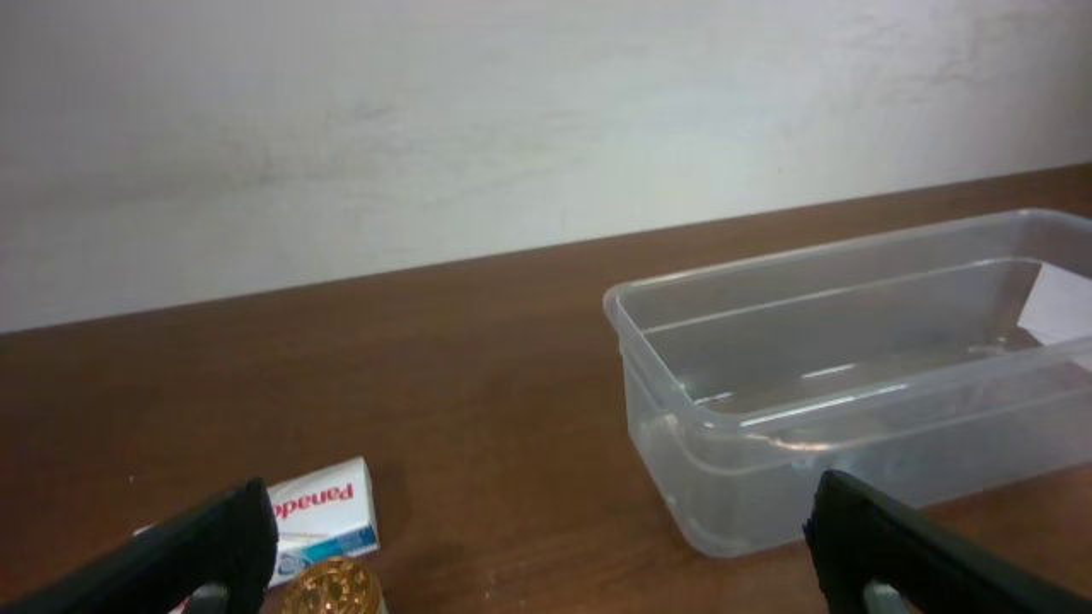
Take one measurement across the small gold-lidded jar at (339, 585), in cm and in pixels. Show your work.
True span: about 3.8 cm
Endpoints: (289, 585), (379, 585)
Span in pixels = 379 - 289 = 90 px
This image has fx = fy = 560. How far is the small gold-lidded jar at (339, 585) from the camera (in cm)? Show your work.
Distance = focal length * true span / span in pixels = 560 * 3.8 / 90 = 23.6 cm
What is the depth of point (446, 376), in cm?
43.3
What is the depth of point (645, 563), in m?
0.277
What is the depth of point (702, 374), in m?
0.356
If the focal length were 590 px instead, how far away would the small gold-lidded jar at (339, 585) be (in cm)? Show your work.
Distance = focal length * true span / span in pixels = 590 * 3.8 / 90 = 24.9 cm
